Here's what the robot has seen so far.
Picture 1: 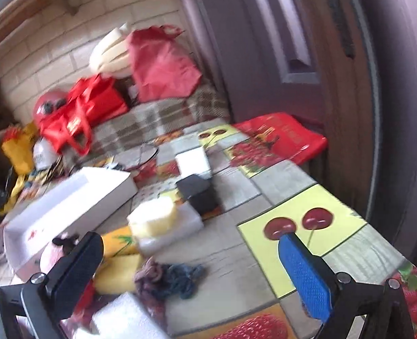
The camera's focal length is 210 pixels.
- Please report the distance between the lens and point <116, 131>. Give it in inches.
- approx. 30.6in
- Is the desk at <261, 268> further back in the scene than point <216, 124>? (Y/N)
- N
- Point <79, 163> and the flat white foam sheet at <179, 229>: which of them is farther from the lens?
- point <79, 163>
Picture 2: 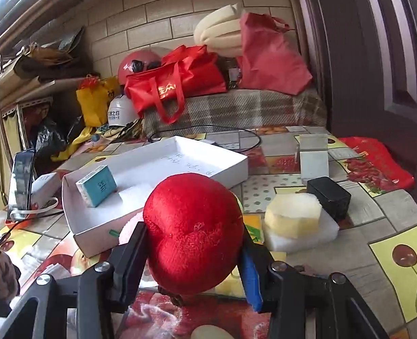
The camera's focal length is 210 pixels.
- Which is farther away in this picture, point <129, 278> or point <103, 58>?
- point <103, 58>
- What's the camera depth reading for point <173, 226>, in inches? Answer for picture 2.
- approx. 3.5in
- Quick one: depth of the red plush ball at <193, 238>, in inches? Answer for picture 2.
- approx. 3.4in
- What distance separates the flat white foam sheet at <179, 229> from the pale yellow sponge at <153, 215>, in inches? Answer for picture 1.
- approx. 1.5in
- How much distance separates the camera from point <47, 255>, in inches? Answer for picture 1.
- approx. 8.5in
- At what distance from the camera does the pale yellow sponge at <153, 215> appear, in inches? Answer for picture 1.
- approx. 9.5in
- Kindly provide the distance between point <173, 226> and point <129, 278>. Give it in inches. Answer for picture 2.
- approx. 1.2in
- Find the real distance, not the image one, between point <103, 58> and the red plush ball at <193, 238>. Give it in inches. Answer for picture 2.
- approx. 53.5in
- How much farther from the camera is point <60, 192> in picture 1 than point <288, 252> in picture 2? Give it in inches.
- 10.2in
